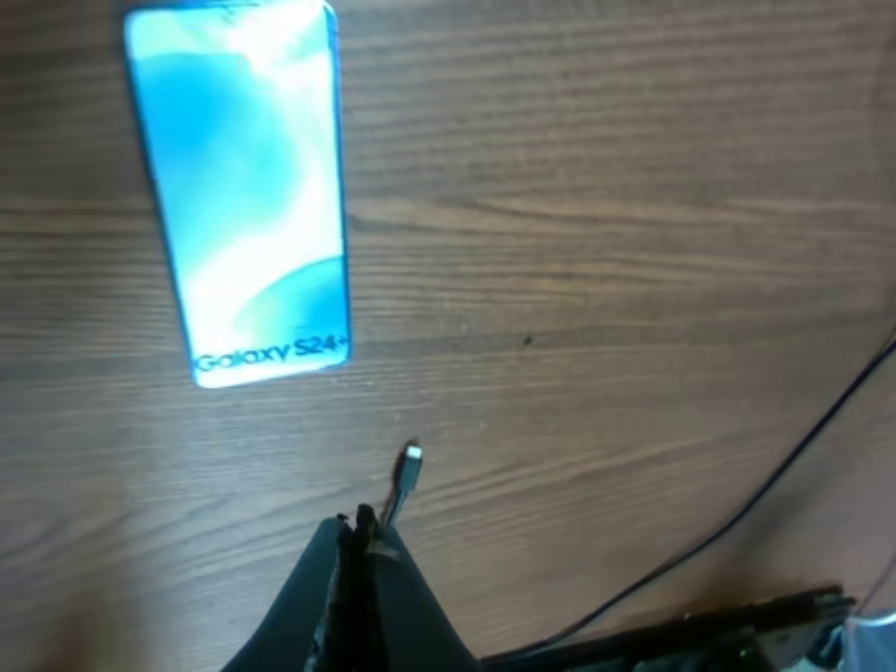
The distance from the fingertips to the phone is 0.180 meters.
